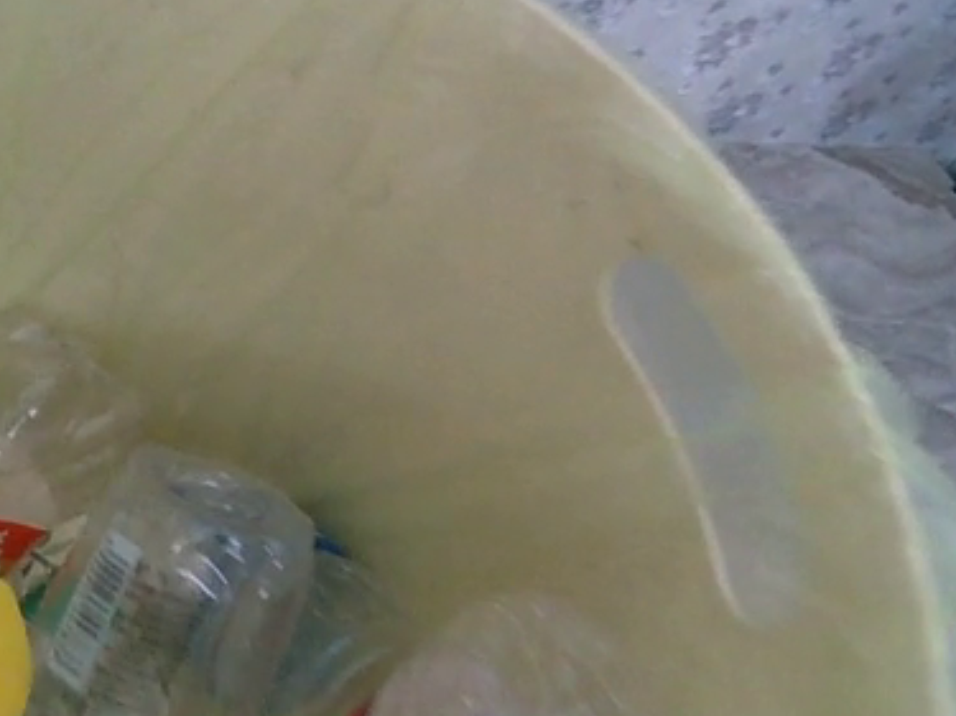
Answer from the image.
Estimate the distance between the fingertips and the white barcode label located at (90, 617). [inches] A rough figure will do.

6

